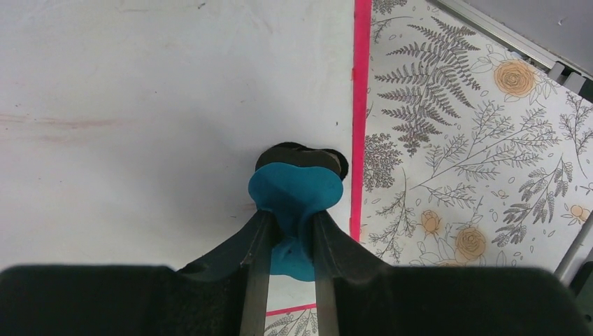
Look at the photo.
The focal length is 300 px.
| spatial distance the surface at (95, 161) to the blue eraser located at (296, 188) | 8.9 cm. |
| range to the blue eraser located at (296, 188) | 12.4 cm. |
| depth to the surface at (412, 89) | 30.2 cm. |
| the surface at (95, 161) depth (from camera) | 13.1 cm. |
| nearest to cam (the surface at (127, 141)|the surface at (517, 170)) | The surface at (127, 141). |
| the surface at (62, 240) depth (from camera) | 16.2 cm. |
| camera range to the surface at (101, 112) | 11.2 cm. |
| line length the surface at (412, 89) to the surface at (127, 141) | 26.6 cm. |
